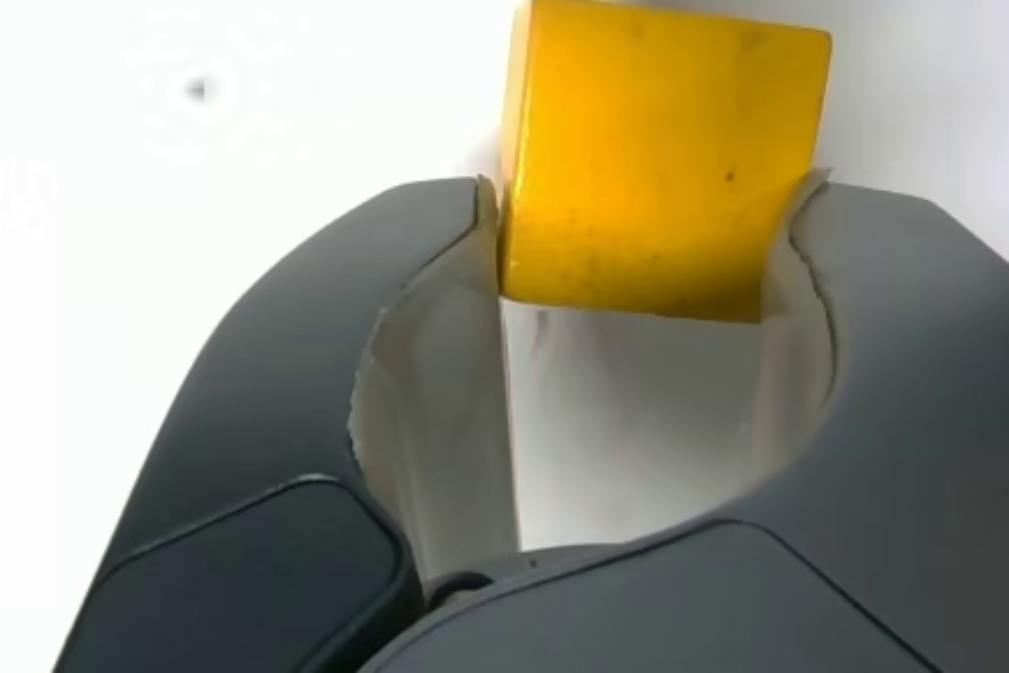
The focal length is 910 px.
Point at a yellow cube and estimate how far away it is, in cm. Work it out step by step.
Position in the image: (657, 128)
Opposite edges: (640, 310), (675, 13)
Apparent span = √((675 − 640)² + (310 − 13)²) = 299 px
Real span ≈ 3.8 cm
Depth = focal length × real span / apparent span = 910 × 3.8 / 299 = 11.6 cm
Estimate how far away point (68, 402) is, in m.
0.236
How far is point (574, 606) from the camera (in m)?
0.061
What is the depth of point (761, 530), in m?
0.064
